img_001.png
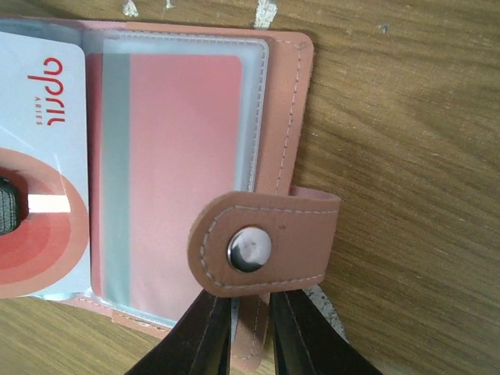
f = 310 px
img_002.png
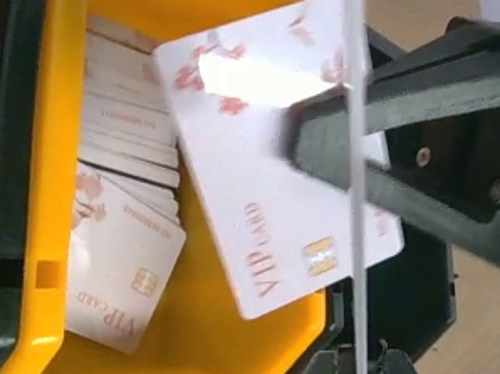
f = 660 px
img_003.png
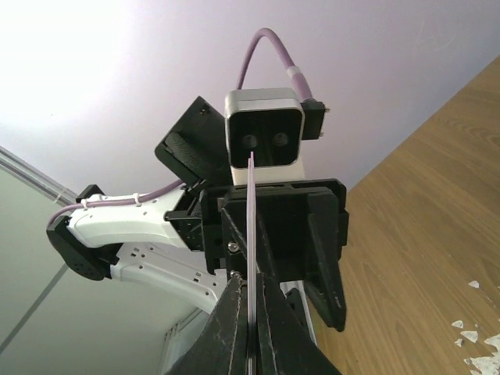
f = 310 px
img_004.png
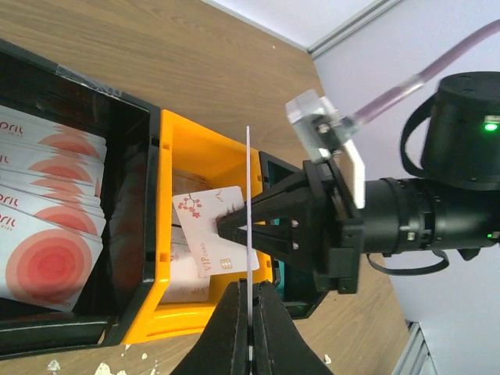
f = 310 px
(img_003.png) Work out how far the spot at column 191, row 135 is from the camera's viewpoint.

10.0 inches

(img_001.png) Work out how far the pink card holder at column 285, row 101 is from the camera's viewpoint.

3.3 inches

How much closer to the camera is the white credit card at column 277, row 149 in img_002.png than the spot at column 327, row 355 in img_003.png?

11.4 inches

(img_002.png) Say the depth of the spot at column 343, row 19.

6.6 inches

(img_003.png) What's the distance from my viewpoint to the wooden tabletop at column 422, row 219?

19.0 inches

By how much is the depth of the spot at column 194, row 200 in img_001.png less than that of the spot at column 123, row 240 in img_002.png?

6.8 inches

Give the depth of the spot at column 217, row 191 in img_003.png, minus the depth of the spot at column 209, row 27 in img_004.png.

-10.7 inches

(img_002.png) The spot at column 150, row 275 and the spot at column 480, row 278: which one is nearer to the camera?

the spot at column 150, row 275

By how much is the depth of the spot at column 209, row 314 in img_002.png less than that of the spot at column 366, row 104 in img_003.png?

15.0 inches

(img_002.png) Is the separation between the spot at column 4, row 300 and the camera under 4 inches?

no

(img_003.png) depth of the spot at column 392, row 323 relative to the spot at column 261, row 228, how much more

9.6 inches

